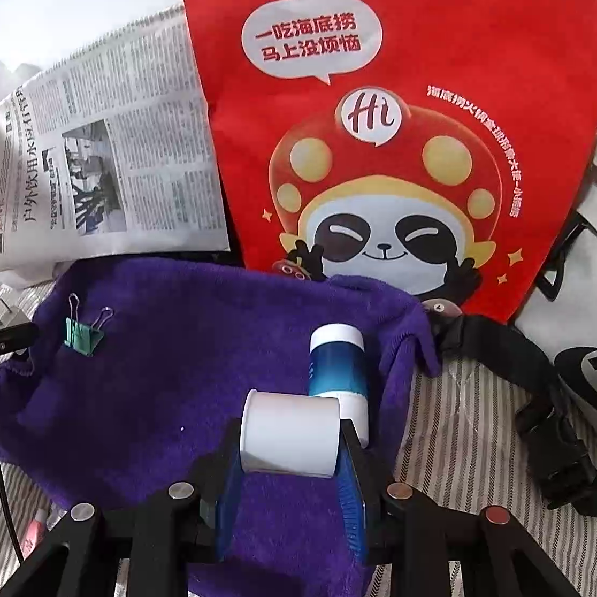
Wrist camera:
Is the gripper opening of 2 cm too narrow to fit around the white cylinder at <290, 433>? Yep.
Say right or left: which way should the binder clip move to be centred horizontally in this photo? Right.
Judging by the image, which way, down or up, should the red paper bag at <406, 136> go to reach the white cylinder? Down.
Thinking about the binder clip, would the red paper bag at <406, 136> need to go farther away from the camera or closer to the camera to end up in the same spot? Farther.
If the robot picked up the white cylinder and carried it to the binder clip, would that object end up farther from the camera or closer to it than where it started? Farther.
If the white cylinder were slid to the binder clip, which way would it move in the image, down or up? Up.
